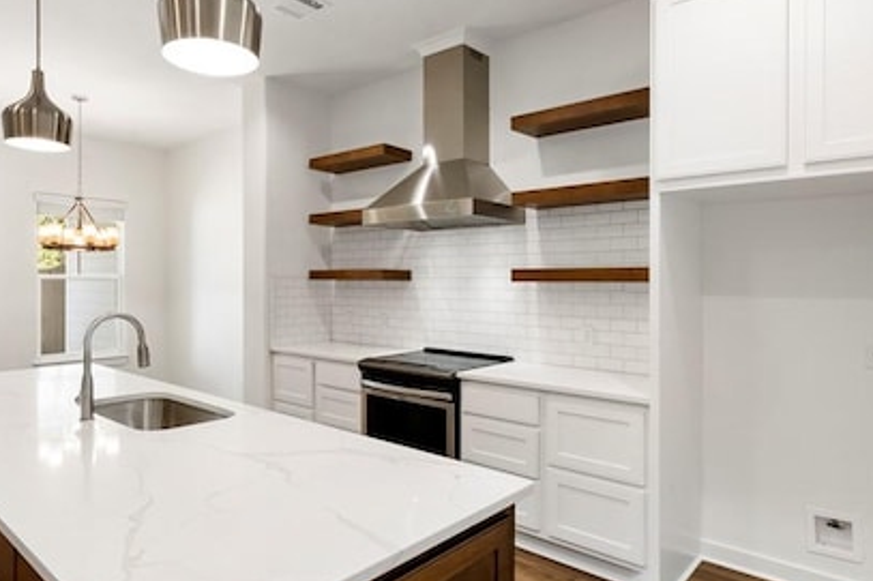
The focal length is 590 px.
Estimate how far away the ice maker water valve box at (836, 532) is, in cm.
248.9
